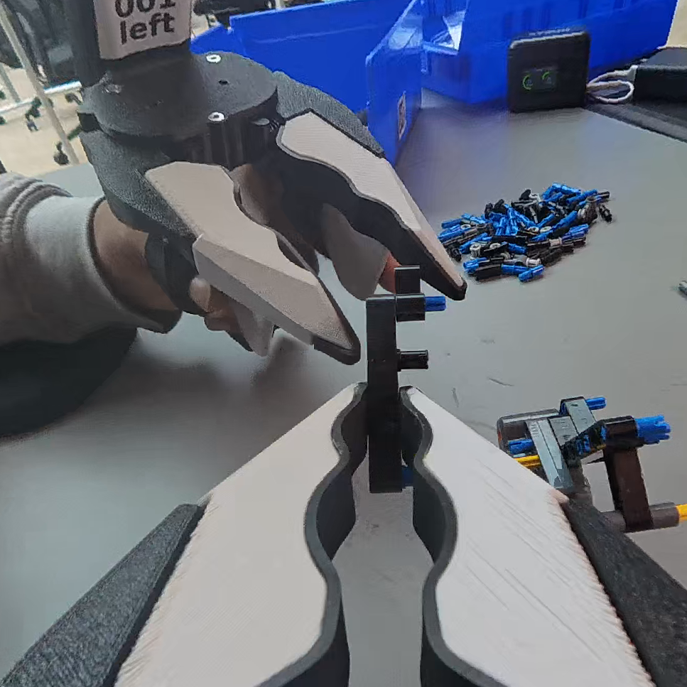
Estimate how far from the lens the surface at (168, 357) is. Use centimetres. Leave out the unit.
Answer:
36.3
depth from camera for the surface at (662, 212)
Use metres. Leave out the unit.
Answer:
0.394
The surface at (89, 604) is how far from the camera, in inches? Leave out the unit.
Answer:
3.0
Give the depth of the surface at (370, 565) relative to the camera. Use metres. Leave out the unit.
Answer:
0.209
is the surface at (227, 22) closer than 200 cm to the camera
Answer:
no
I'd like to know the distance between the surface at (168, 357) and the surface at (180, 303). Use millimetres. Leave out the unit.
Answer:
110
